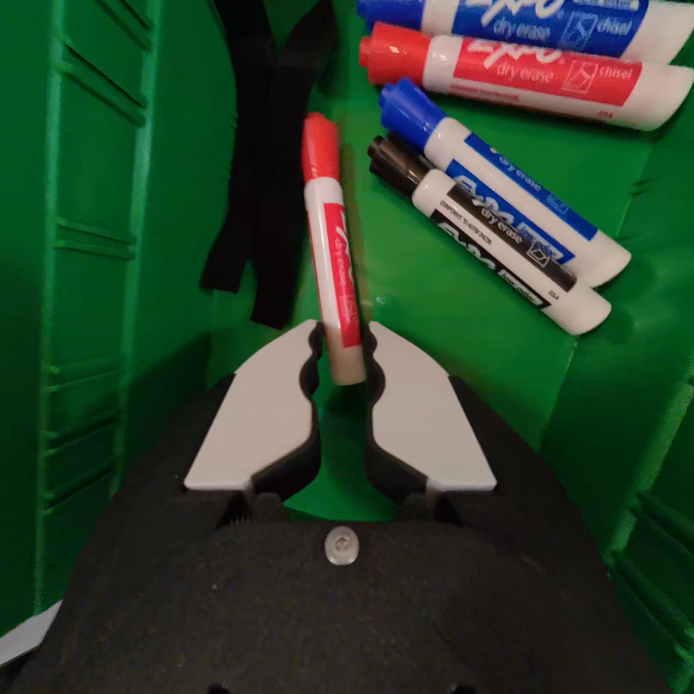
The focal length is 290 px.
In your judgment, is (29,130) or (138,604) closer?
(138,604)

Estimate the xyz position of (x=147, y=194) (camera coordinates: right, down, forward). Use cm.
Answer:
(-7.4, -5.7, 10.8)

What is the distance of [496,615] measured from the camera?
0.043 meters

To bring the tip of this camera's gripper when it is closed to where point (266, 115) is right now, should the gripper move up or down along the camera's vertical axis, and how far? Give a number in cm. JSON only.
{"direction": "up", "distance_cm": 9.8}

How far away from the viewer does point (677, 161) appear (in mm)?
108

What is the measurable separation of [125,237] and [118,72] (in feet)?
0.162

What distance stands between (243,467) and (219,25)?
172mm

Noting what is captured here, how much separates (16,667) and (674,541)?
68.0 cm

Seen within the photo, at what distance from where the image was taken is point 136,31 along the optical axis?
93 mm

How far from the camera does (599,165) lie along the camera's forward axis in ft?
0.410

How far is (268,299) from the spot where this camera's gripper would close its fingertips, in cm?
4.3

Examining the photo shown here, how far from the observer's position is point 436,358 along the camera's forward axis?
0.149 meters

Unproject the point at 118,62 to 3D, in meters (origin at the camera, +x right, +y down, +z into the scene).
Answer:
(-0.072, -0.089, 0.091)

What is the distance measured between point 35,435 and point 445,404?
130 millimetres

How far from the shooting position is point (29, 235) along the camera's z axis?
0.267 feet

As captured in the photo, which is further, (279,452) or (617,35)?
(617,35)

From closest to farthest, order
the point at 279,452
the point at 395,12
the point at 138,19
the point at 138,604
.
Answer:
the point at 138,604, the point at 279,452, the point at 138,19, the point at 395,12

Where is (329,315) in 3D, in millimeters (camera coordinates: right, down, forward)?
(-8, -15, 136)

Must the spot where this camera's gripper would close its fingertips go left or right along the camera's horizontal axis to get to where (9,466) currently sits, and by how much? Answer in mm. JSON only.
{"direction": "left", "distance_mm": 102}

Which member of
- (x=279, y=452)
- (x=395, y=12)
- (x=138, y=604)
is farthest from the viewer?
(x=395, y=12)

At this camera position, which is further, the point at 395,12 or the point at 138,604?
the point at 395,12

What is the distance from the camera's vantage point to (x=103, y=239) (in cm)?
10.0

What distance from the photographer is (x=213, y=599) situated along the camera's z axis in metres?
0.044

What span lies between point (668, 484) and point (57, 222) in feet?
0.658

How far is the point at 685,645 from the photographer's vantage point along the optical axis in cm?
7.8

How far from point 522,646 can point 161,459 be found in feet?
0.246

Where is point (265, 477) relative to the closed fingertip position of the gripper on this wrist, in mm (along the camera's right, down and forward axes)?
(-17, 38, -79)
